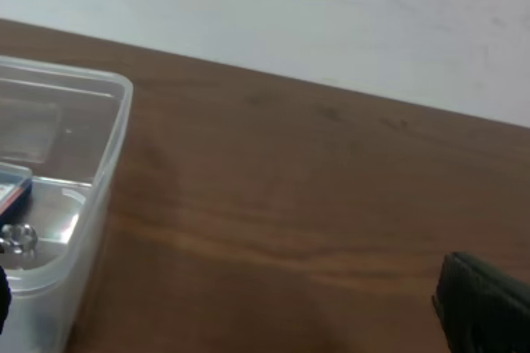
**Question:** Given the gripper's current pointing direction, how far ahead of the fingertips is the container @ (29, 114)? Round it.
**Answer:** 24 centimetres along the approach axis.

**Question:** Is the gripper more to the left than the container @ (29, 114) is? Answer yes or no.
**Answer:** No

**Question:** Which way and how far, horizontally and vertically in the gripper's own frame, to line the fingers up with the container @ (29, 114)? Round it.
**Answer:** Move 14 centimetres to the left and 6 centimetres down.

